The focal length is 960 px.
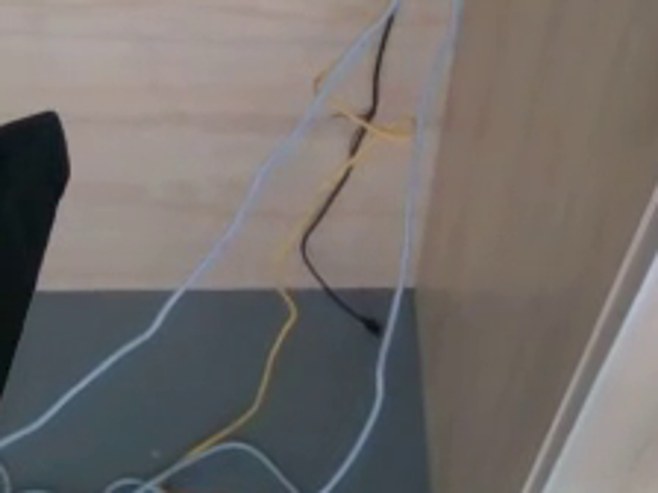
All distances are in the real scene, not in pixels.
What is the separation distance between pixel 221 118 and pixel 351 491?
0.455 meters

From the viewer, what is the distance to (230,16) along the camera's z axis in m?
0.960

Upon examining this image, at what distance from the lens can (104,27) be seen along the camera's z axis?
97.4 cm

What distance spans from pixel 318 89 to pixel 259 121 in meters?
0.084

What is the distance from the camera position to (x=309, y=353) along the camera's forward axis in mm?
1256

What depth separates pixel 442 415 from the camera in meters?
1.068

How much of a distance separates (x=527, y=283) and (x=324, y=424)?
0.593 meters

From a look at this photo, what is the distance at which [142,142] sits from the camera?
43.25 inches

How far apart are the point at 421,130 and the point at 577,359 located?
0.563 metres

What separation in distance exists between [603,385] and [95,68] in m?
0.677

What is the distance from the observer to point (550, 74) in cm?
59.7

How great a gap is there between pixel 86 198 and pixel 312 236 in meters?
0.277

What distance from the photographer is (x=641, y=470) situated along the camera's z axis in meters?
0.609

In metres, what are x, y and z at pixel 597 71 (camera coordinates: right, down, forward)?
(0.141, -0.091, 0.505)

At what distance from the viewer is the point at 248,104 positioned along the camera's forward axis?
105.4 cm

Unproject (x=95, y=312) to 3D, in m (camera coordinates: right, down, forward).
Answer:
(-0.301, 0.086, 1.293)

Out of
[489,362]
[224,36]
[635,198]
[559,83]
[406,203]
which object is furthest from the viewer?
[406,203]

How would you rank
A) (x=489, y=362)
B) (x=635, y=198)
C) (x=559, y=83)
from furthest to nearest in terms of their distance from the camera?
(x=489, y=362) → (x=559, y=83) → (x=635, y=198)

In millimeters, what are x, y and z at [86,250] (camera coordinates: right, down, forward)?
(-304, 6, 1255)

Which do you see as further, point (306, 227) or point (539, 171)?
point (306, 227)

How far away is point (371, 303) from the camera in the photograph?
1294 millimetres

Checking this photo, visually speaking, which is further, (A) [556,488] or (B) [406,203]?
(B) [406,203]
